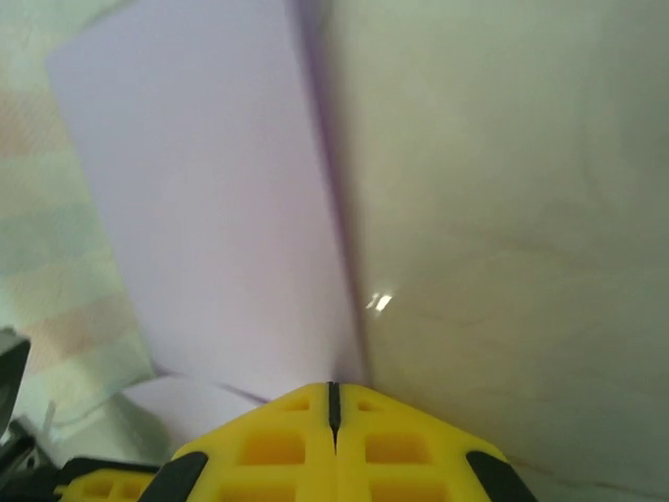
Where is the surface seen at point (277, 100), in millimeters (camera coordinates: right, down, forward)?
(-10, -30, 81)

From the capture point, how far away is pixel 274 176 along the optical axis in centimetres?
8.8

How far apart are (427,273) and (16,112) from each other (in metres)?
0.187

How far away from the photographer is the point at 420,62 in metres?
0.061

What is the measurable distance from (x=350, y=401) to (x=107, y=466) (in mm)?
142

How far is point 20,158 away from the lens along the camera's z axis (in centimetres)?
18.4

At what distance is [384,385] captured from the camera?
0.087 m

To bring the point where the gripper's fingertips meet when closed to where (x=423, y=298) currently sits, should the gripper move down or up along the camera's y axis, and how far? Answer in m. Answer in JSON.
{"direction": "up", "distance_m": 0.027}

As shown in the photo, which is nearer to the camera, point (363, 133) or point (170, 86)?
point (363, 133)

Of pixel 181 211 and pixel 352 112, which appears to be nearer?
pixel 352 112

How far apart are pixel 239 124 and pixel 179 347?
0.087 meters

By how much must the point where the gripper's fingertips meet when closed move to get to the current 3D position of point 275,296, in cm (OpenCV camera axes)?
(-1.5, -2.4, 0.7)

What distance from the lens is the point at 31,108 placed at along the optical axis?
15.8 centimetres

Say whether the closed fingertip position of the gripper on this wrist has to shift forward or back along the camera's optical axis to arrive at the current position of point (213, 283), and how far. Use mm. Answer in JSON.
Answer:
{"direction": "forward", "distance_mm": 22}

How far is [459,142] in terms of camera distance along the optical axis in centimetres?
6.1

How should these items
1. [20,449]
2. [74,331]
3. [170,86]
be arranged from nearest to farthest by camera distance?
[170,86], [20,449], [74,331]

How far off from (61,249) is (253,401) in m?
0.130

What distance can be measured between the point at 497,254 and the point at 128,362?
0.169 metres

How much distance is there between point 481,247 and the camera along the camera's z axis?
6.4 centimetres

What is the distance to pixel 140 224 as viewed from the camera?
0.132 meters

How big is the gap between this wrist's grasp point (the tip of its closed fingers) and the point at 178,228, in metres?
0.067

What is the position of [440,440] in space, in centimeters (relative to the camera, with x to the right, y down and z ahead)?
(1.8, 3.0, 6.6)

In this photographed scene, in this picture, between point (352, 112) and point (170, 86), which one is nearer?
point (352, 112)

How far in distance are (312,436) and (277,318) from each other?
0.038 meters

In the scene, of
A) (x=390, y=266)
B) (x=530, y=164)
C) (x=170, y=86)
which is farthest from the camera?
(x=170, y=86)

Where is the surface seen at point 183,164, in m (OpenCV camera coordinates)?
(-0.038, -0.023, 0.107)

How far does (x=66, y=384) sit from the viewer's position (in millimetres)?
264
